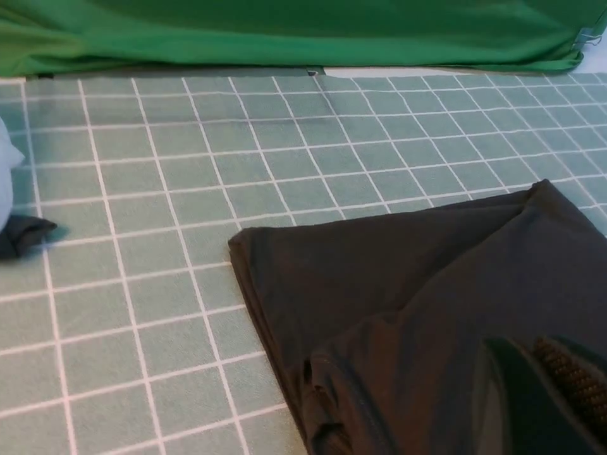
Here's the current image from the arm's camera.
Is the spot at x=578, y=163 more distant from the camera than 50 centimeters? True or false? True.
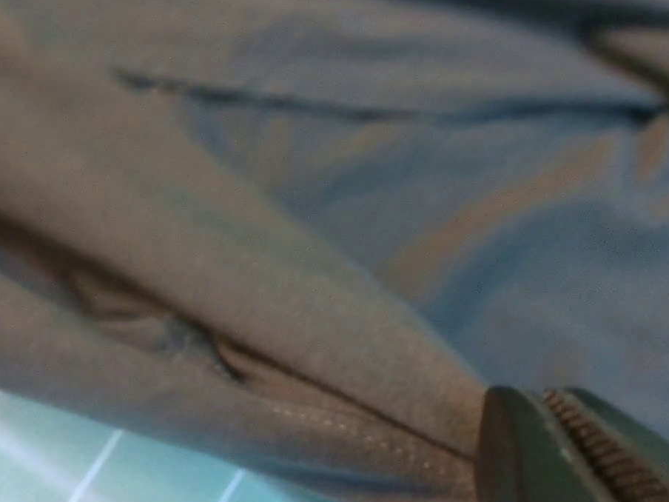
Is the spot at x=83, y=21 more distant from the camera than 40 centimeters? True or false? False.
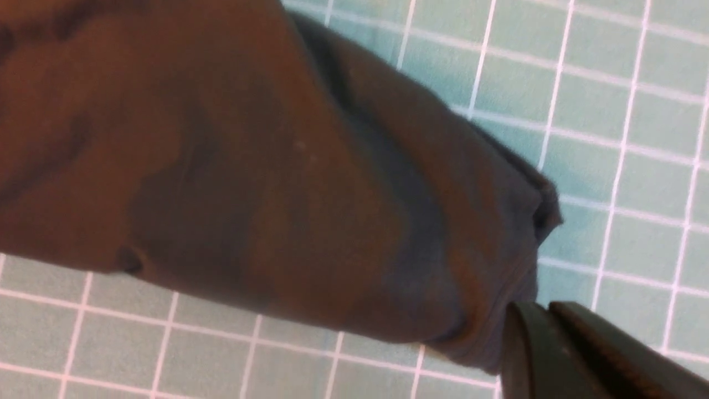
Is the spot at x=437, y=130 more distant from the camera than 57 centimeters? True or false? False.
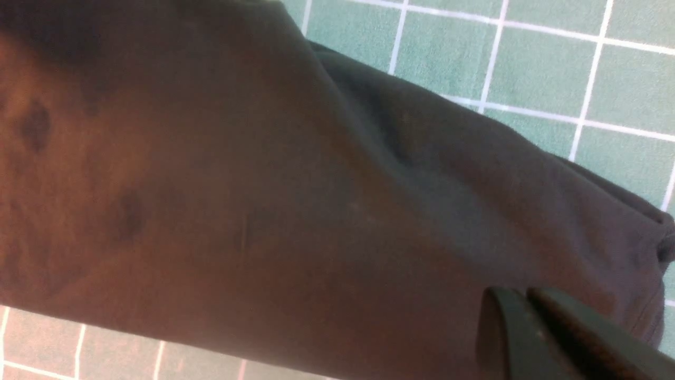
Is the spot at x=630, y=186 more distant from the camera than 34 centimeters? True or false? False.
